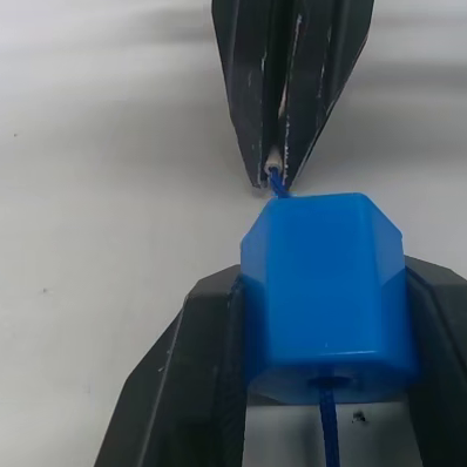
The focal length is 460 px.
Teleop here, how wide is the blue hexagon block so I can set the jaws, in centimetres? Format: JSON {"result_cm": 2.8}
